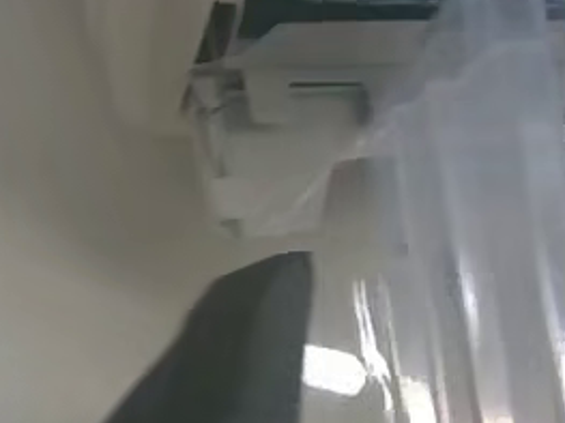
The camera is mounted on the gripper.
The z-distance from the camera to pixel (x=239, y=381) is 7.6cm.
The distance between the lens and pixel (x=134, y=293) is 16.2cm.
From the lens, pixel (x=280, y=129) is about 16.1cm away.
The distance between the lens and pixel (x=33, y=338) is 16.0cm.
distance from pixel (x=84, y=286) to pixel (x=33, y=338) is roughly 1.2cm
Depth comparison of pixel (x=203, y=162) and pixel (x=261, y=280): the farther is pixel (x=203, y=162).
